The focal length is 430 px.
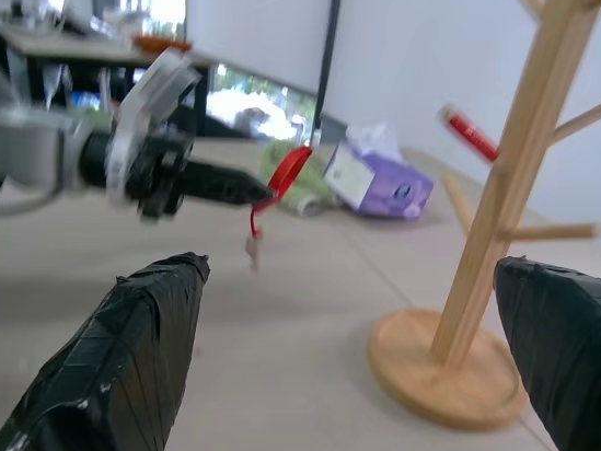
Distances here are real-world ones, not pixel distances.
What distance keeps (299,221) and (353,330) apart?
21.4cm

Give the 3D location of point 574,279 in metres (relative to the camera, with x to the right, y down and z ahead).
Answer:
(0.050, 0.010, 0.079)

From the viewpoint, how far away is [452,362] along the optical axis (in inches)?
13.27

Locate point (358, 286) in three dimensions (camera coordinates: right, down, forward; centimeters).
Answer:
(5.9, 6.2, 43.9)

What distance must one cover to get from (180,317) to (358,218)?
52.1 cm

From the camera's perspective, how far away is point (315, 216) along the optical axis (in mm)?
584

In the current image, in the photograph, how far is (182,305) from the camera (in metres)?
0.087

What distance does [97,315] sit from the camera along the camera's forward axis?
0.070 m

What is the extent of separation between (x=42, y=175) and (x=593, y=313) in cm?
34.6

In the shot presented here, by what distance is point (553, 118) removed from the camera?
282mm

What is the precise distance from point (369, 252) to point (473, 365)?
0.195m

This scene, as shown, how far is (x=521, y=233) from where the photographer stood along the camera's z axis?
0.951 feet

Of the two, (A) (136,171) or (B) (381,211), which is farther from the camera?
(B) (381,211)

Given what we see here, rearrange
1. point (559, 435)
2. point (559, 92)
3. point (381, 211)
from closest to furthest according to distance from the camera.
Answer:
point (559, 435), point (559, 92), point (381, 211)

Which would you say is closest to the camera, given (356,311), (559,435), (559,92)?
(559,435)

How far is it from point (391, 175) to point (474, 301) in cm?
26.9

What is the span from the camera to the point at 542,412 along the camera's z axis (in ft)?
0.265

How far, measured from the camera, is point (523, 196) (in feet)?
0.979

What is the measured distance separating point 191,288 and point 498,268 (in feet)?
0.234

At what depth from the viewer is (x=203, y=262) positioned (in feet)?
0.345

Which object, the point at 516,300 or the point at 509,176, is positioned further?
the point at 509,176

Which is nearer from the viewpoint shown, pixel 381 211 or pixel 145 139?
pixel 145 139

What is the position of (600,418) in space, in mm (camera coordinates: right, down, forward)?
(47, 30, 66)
